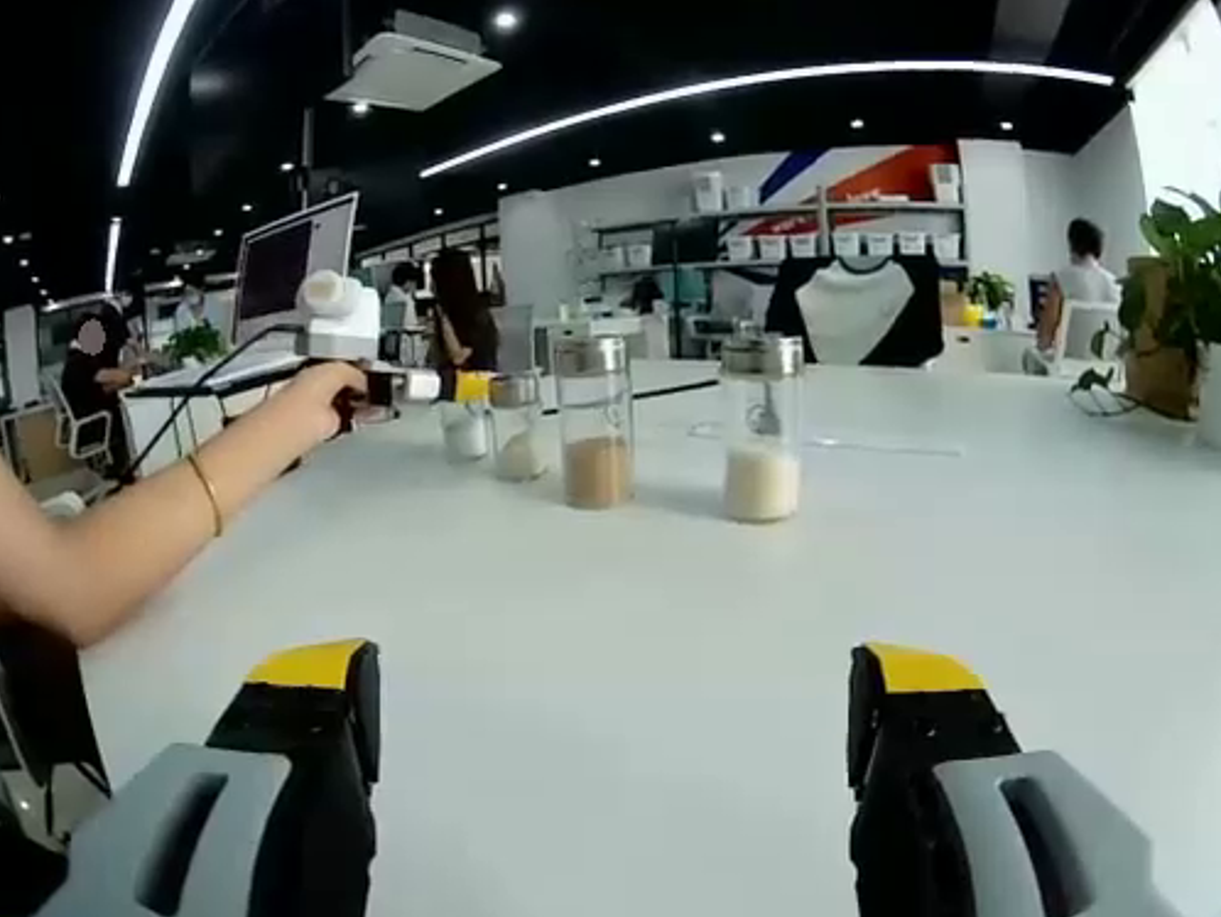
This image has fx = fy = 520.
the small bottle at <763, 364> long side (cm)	12
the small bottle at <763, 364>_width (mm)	51
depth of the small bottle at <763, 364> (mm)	309
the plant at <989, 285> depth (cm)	234
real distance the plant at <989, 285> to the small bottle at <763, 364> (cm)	299
